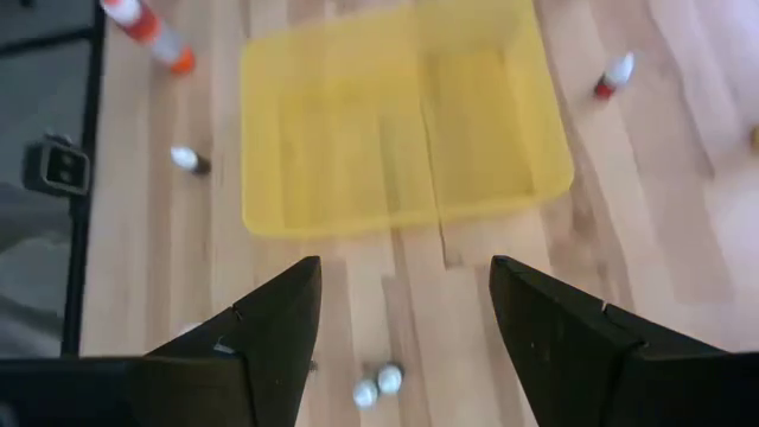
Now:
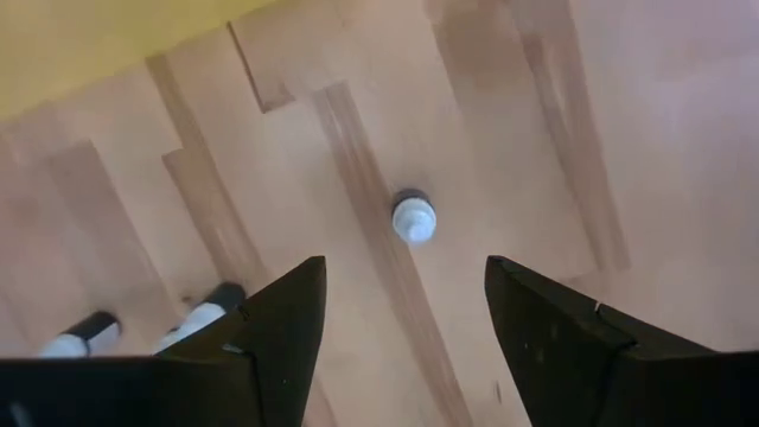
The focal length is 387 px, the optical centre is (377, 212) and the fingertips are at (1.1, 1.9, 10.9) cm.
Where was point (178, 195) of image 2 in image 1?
[383, 300]
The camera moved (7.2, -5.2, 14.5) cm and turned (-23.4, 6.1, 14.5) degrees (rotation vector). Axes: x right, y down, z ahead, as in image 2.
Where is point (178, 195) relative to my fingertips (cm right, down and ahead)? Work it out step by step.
Same point in image 1: (383, 300)
Lens distortion: small
Without the rotation = (383, 300) rotated by (23.4, -6.1, -14.5) degrees = (343, 142)
Parallax in x = 343 - 178 = 165 px
Pixels from centre = 343 - 377 = -34 px
Depth = (focal length * move right - pixels from centre * move ahead) / parallax = (387 * 7.2 - (-34) * 14.5) / 165 = (2786.4 - (-493)) / 165 = 3279.4 / 165 = 19.9 cm
Right of the camera = (x - centre x) * depth / focal length = (178 - 377) * 19.9 / 387 = -10.2 cm
Down from the camera = (y - centre y) * depth / focal length = (195 - 212) * 19.9 / 387 = -0.9 cm
From the fingertips = (right, down, depth) - fingertips = (-10.2, -0.9, 19.9) - (1.1, 1.9, 10.9) = (-11.3, -2.8, 9.0) cm
Is that point where the fingertips would close? no
